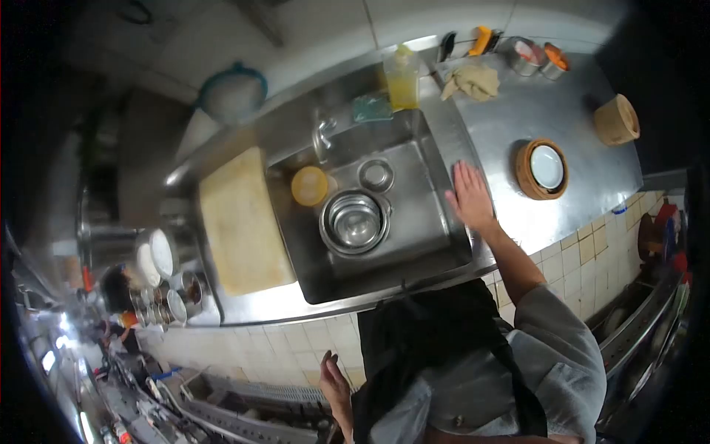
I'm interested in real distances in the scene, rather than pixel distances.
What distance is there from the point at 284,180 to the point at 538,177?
82.7 cm

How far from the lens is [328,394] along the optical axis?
0.432 m

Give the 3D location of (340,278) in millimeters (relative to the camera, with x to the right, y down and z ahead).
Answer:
(-65, 228, 885)

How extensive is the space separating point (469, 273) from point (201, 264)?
953 millimetres

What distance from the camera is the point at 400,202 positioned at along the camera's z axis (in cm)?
88.6

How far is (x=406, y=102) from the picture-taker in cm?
54.6

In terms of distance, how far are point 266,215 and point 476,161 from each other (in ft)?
2.032

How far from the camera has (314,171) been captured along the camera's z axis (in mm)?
773

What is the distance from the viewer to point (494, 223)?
0.466 meters

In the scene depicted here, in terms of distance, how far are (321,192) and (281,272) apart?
0.305m

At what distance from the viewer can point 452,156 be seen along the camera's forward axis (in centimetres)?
54.4

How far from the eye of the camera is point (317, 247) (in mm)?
901

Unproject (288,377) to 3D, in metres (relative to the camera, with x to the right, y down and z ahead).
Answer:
(-0.716, 1.631, 1.883)

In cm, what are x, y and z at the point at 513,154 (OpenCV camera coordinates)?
(42.3, -17.9, 49.2)

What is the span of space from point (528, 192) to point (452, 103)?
31.9cm

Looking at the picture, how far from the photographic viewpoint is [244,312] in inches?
29.02

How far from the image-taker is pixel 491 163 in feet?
1.708
